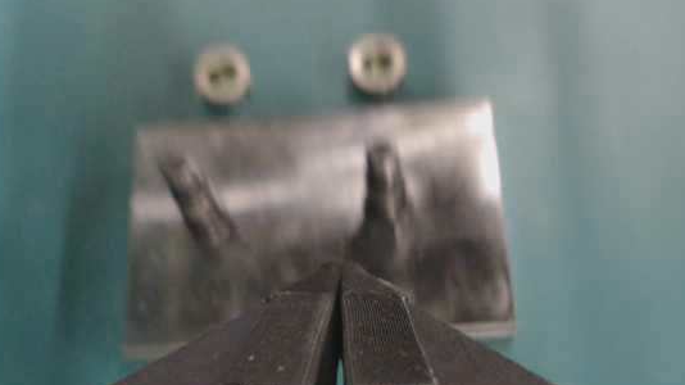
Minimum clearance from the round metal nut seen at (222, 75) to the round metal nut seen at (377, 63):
45 millimeters
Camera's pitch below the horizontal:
63 deg
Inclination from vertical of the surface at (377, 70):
80 deg
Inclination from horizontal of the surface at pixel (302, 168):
1 deg
